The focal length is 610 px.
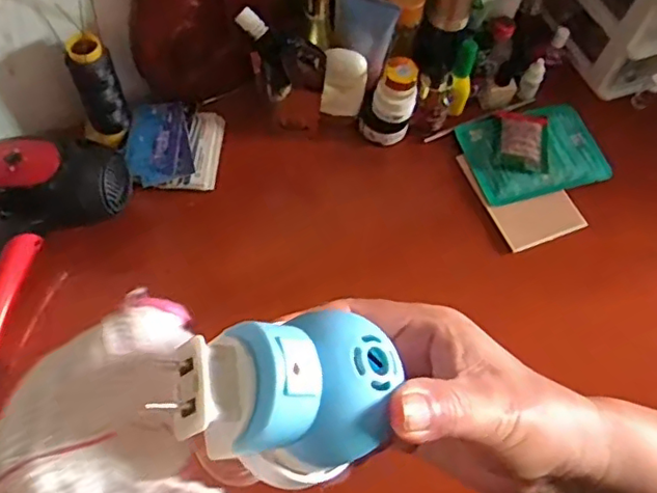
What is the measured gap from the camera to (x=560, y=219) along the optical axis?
628mm

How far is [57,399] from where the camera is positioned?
194mm

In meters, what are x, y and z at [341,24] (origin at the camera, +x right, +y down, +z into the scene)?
(0.013, -0.216, 0.593)

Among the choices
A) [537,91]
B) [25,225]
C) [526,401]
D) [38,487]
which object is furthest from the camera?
[537,91]

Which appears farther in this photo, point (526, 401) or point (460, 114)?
point (460, 114)

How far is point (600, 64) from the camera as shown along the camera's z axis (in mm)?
708

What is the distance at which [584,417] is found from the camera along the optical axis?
0.253m

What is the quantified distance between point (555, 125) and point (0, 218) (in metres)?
0.570

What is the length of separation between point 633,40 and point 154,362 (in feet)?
2.095

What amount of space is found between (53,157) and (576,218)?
0.505m

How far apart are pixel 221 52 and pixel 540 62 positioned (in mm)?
348

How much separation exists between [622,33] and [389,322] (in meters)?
0.560

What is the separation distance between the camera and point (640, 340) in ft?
2.061

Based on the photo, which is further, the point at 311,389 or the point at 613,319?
the point at 613,319

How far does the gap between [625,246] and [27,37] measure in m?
0.613

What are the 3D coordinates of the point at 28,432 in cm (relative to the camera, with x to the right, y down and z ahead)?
(-9.3, 5.8, 18.9)

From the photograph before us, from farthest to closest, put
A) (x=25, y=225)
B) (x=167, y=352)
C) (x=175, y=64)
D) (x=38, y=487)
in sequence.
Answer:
(x=175, y=64), (x=25, y=225), (x=167, y=352), (x=38, y=487)

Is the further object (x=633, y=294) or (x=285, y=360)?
(x=633, y=294)

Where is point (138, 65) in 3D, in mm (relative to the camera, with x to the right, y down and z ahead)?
(-190, -181, 608)

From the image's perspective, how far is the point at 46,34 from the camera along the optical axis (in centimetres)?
55.3

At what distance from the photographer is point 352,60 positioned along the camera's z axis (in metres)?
0.593

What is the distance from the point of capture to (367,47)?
59.9cm

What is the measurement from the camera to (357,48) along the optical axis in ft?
1.978
